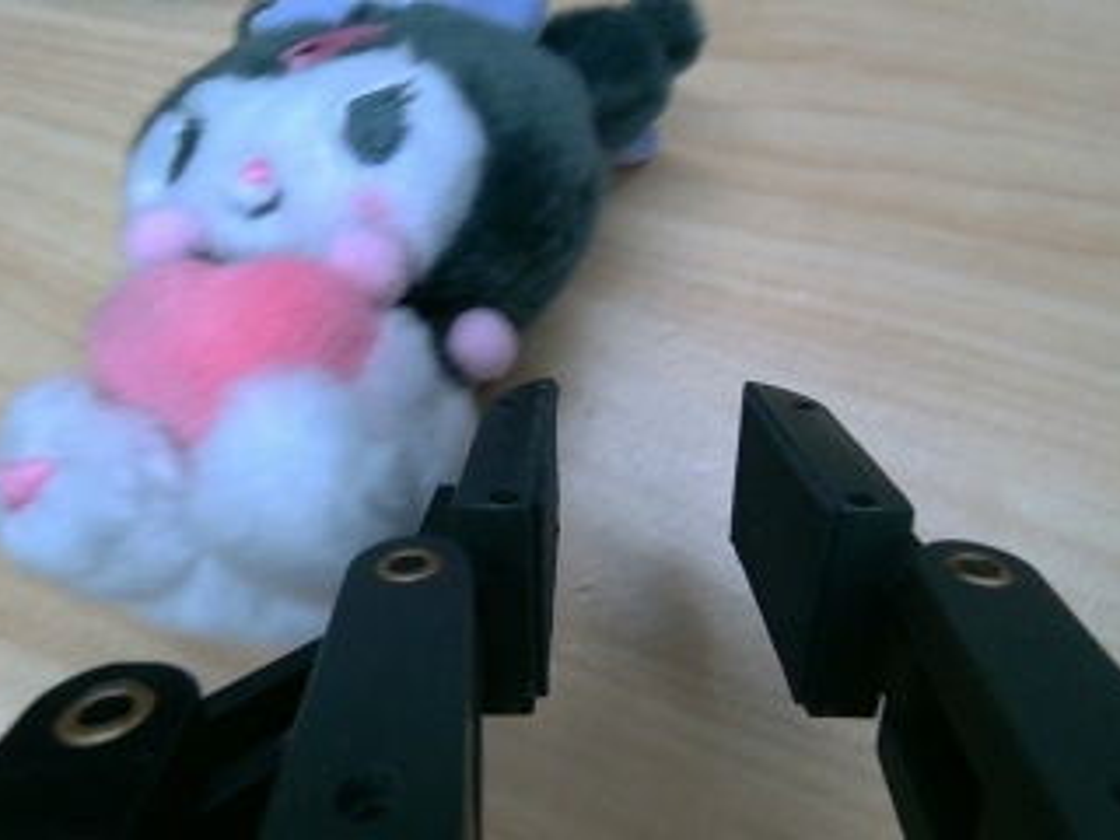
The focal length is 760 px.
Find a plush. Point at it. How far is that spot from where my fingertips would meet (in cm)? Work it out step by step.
Where the fingertips would meet: at (646, 464), depth ≈ 11.2 cm
Plush: at (372, 162), depth ≈ 9.7 cm
Ahead = object depth − fingertip depth = 9.7 − 11.2 = -1.5 cm
Right of the fingertips ≈ -3.6 cm
Down from the fingertips ≈ -3.9 cm
Straight-line distance = √(ahead² + right² + down²) = √((-1.5)² + (-3.6)² + (-3.9)²) = 5.5 cm
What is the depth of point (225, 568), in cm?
8.4
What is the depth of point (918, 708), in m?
0.067
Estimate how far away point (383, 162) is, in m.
0.097
